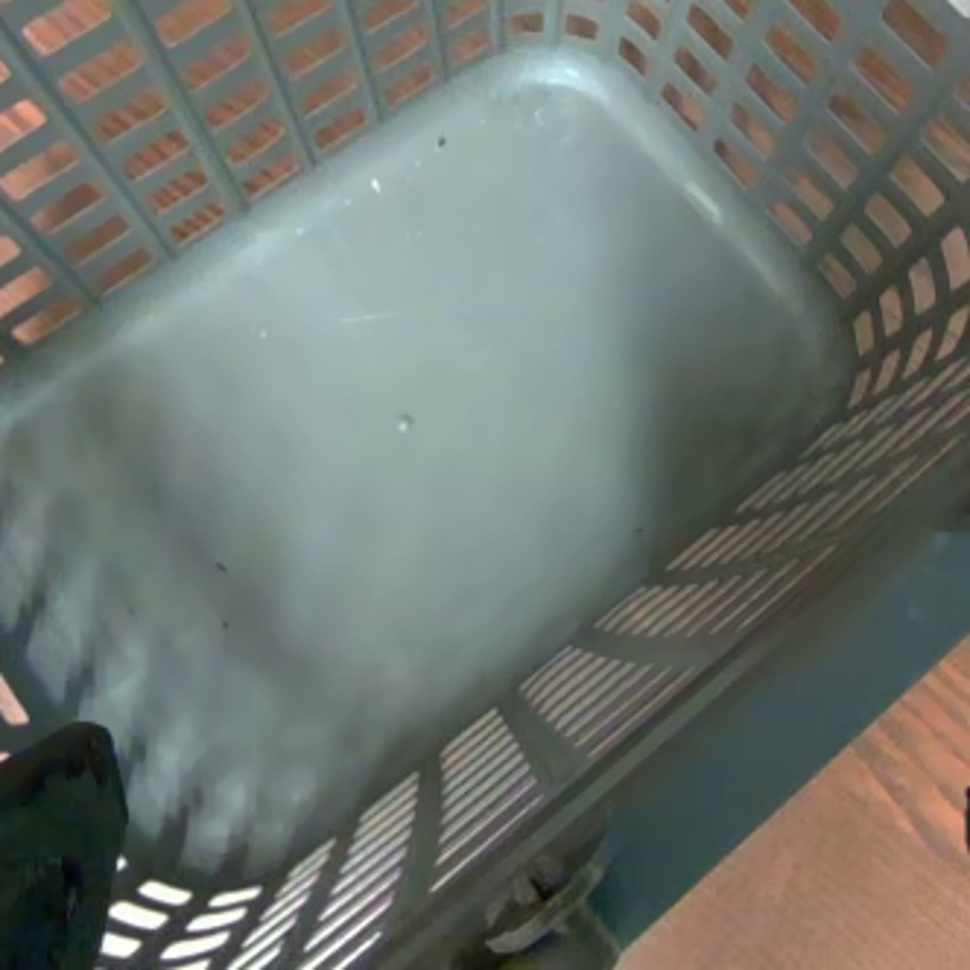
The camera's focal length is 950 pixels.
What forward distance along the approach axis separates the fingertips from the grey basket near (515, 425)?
I'd say 295 mm.
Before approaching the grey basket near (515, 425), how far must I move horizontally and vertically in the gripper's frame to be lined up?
It's 9 mm left and 97 mm down in the gripper's frame.
